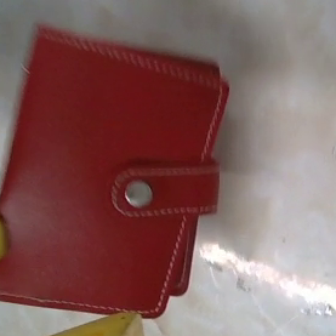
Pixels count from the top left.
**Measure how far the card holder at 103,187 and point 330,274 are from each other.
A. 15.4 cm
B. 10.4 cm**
B

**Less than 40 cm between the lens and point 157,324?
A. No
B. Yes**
B

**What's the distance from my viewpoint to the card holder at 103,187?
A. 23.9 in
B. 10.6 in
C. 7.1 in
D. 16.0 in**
C

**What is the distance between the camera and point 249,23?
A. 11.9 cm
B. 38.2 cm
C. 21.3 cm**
C

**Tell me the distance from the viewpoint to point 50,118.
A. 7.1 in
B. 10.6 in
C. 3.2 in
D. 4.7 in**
A

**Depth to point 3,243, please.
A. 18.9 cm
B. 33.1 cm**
A

